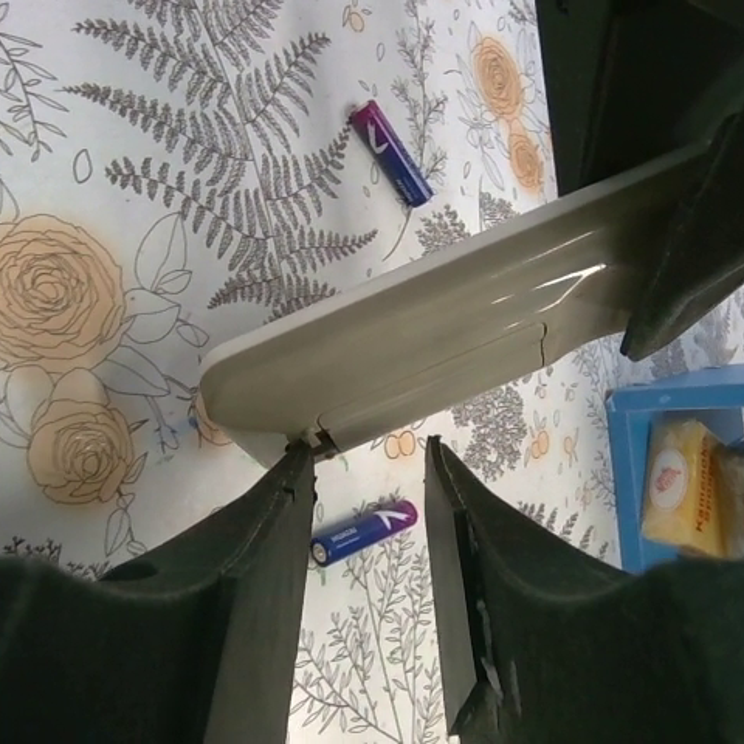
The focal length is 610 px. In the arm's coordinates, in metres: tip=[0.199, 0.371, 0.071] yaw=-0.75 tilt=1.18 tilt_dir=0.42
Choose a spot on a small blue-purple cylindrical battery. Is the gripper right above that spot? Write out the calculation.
Small blue-purple cylindrical battery: pixel (368, 117)
Where the gripper would land: (354, 457)
Offset right in the image ~ 0.037 m
Offset up in the image ~ 0.125 m
Image right, in the arm's axes = (cos(yaw), sin(yaw)) = (cos(-0.75), sin(-0.75)) = (0.732, -0.682)
Image up, in the arm's axes = (-sin(yaw), cos(yaw)) = (0.682, 0.732)
Move = offset right * image right + offset up * image up = 0.037 * (0.732, -0.682) + 0.125 * (0.682, 0.732) = (0.112, 0.066) m
New position = tip + move = (0.199, 0.371) + (0.112, 0.066) = (0.311, 0.437) m
Length of the move = sqrt(0.112**2 + 0.066**2) = 0.130 m
Lined up (within 0.02 m)? 0.130 >= 0.02, so no
